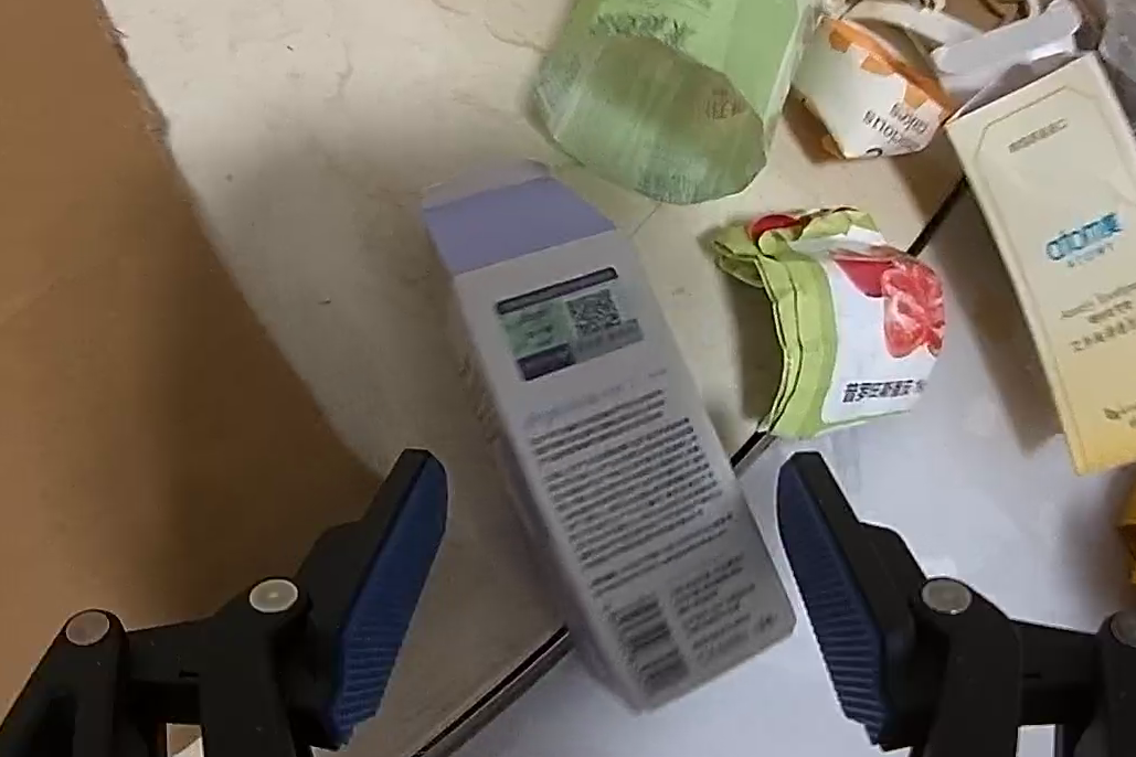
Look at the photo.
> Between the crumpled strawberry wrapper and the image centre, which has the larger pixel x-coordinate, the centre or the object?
the object
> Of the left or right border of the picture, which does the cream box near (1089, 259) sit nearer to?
right
